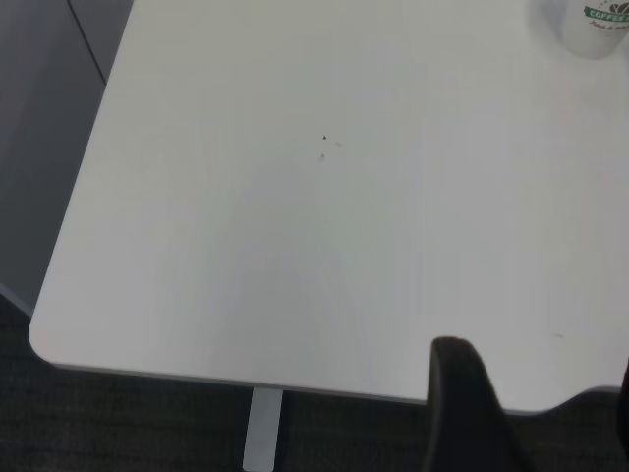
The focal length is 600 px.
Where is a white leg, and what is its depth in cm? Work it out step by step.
Position in the image: (260, 442)
Opposite edges: (247, 428), (278, 432)
Size in the image = √((278 − 247)² + (432 − 428)²) = 31 px
Actual size ≈ 6.2 cm
Depth = focal length × actual size ÷ size in the image = 600 × 6.2 ÷ 31 = 120.0 cm
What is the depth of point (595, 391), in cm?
46.8
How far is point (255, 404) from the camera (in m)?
1.24
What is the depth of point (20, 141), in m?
0.94
